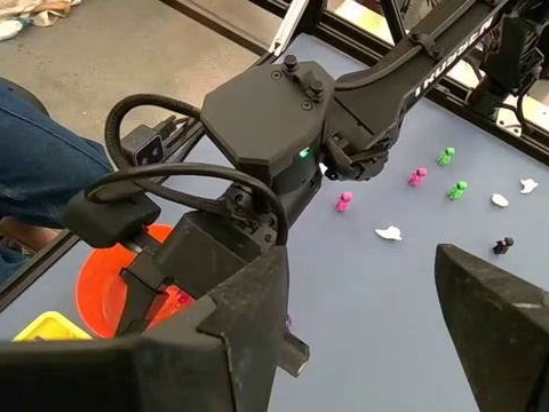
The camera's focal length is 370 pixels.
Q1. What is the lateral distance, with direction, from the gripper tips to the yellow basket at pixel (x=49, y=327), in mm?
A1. 234 mm to the left

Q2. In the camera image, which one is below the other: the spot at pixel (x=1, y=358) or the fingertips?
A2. the spot at pixel (x=1, y=358)

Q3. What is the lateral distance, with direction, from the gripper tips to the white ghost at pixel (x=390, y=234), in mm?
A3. 76 mm to the right

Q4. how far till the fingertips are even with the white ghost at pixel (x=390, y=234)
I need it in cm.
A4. 35.6 cm

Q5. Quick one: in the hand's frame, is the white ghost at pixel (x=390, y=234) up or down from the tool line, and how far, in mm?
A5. 155 mm down

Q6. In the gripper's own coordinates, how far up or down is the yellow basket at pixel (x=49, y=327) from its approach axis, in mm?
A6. 143 mm down

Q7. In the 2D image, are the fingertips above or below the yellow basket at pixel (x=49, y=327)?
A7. above

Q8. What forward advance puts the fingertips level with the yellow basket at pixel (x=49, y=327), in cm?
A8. 14.9 cm

